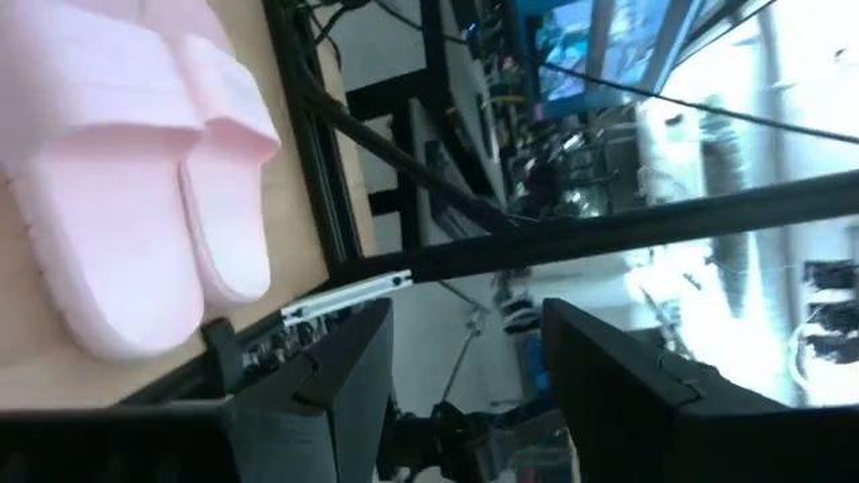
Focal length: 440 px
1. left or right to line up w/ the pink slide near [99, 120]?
left
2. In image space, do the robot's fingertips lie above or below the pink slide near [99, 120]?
below
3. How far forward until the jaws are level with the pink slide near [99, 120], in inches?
5.2
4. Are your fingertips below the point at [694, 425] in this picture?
no
